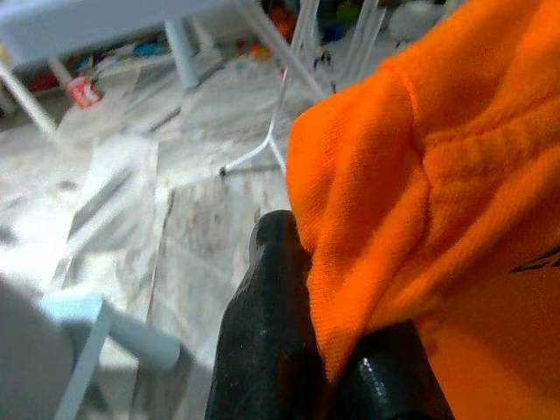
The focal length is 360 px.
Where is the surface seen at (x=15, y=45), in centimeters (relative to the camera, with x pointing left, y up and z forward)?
(25.4, 15.6, 33.6)

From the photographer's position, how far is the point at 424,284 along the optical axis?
5.7 centimetres

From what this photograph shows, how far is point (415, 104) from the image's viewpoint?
0.194 feet

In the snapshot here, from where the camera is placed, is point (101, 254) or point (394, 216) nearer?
point (394, 216)

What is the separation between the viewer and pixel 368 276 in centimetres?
5.7

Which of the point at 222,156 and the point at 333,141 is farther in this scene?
the point at 222,156

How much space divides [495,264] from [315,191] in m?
0.03

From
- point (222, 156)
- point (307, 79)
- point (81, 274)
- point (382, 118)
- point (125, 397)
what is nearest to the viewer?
point (382, 118)

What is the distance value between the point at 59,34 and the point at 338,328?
40.2 cm

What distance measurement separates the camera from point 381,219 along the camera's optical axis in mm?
59

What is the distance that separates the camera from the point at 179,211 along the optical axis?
1.12 metres

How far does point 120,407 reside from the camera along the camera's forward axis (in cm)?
77.9

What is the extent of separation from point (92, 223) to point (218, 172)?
439mm

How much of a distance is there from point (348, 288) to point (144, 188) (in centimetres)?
127.1

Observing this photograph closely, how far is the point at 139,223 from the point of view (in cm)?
111.5

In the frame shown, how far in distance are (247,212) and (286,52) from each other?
0.55 m

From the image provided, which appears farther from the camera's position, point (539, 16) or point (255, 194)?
point (255, 194)

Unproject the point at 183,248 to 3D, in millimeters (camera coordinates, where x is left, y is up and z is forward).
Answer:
(285, -110, 1017)

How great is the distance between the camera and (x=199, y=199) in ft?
3.76

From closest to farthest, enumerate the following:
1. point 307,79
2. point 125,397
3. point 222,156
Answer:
point 307,79 → point 125,397 → point 222,156

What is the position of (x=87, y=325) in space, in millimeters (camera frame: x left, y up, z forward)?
(328, -194, 595)

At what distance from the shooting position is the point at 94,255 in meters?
1.06
